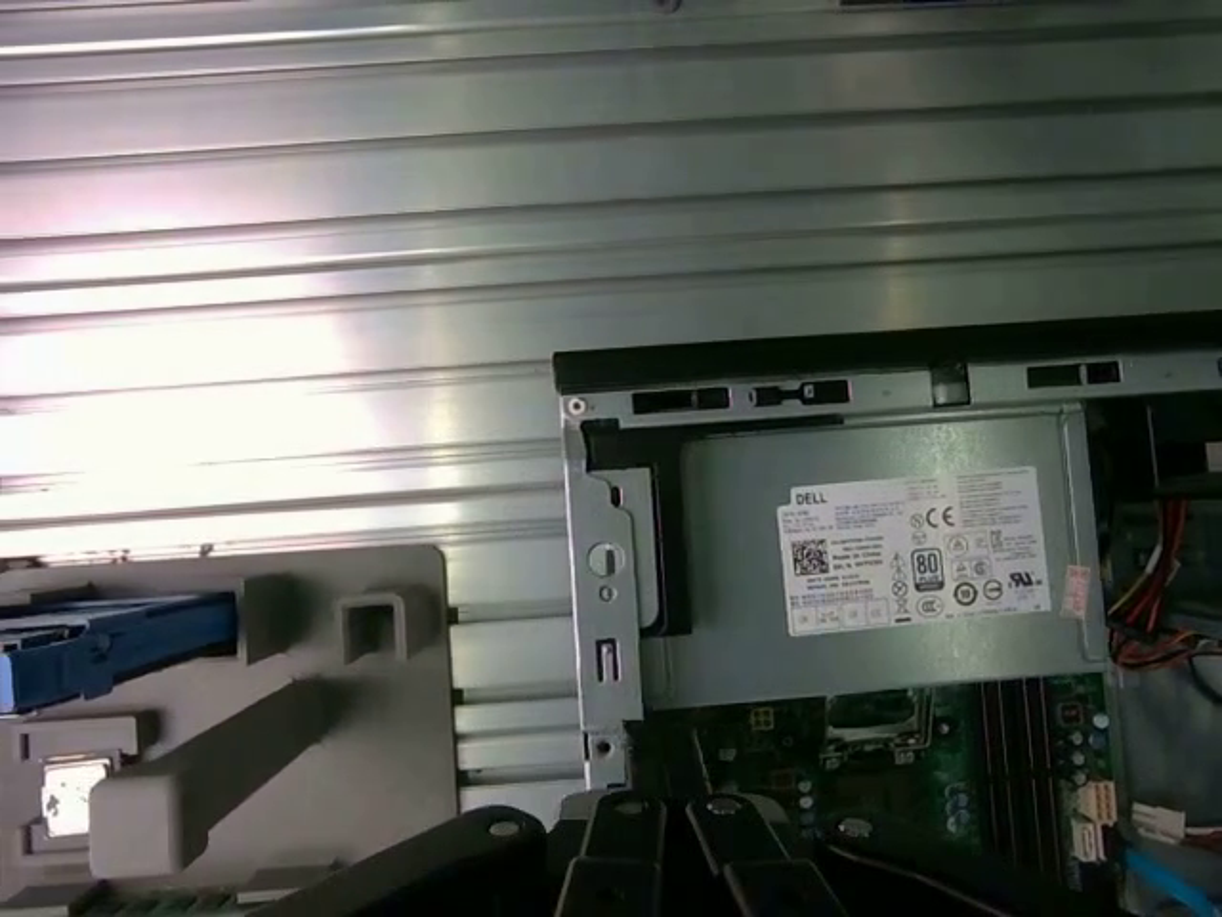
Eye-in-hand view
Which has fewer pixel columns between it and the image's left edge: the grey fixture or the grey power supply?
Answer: the grey fixture
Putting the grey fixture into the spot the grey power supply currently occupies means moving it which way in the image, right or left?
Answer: right
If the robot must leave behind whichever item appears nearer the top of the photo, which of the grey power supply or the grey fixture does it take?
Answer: the grey fixture
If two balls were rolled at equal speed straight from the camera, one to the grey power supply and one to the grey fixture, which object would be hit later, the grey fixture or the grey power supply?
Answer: the grey fixture
